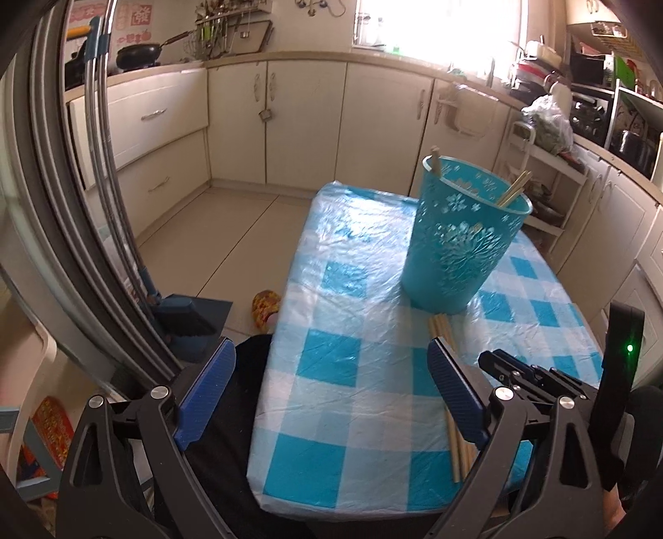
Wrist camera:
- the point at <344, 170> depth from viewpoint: 116.0 centimeters.
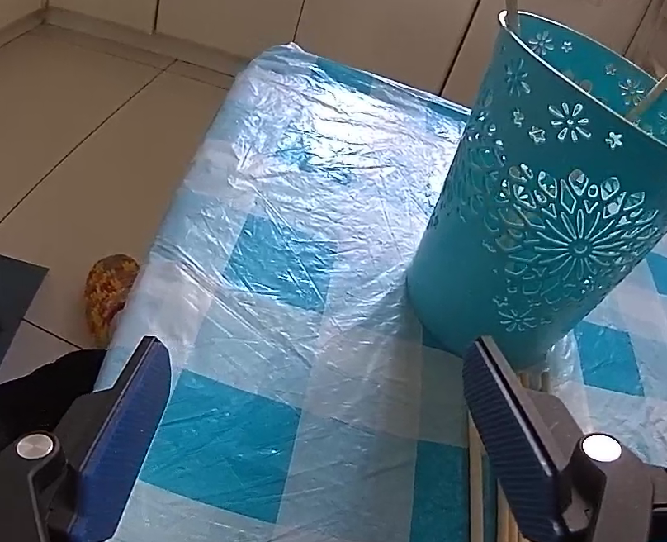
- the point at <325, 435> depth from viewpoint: 21.6 centimeters.
